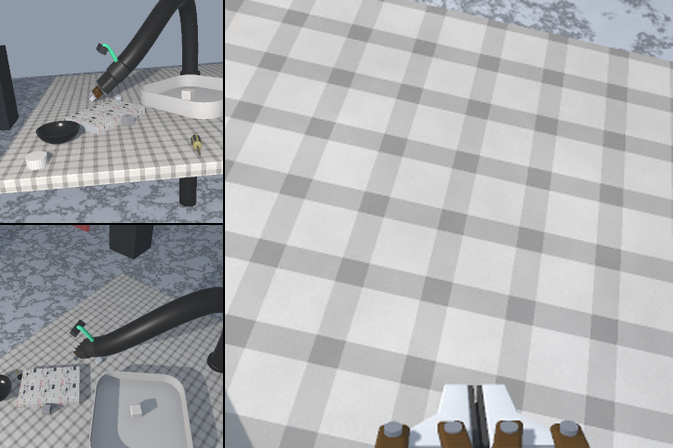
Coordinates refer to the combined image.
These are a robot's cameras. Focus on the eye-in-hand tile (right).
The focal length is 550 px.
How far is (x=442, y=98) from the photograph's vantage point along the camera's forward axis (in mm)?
250

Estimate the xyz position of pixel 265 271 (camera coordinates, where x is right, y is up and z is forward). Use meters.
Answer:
(-0.065, -0.017, 0.193)

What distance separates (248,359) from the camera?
174mm

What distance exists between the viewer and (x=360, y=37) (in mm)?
266

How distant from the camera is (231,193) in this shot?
0.209 meters

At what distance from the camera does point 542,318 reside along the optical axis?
0.641ft

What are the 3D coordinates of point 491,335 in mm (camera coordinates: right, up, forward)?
(15, -39, 189)

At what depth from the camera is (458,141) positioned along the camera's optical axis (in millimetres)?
238

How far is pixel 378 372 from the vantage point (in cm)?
17.7

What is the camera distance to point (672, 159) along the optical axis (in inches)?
9.72

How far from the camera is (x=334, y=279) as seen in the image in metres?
0.194

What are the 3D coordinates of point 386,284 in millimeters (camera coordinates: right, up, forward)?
(-22, -22, 195)
